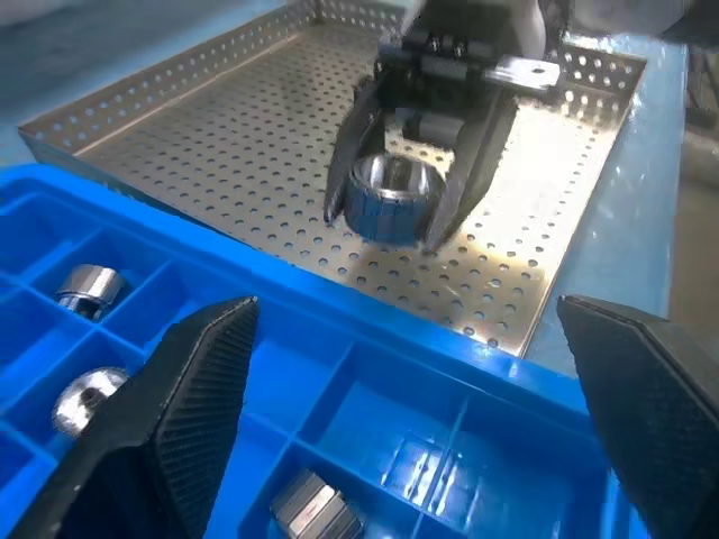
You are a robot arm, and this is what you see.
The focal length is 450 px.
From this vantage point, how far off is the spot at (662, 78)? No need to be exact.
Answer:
about 45 centimetres
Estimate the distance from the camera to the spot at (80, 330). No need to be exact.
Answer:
about 22 centimetres
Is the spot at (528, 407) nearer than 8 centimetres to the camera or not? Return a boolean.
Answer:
false
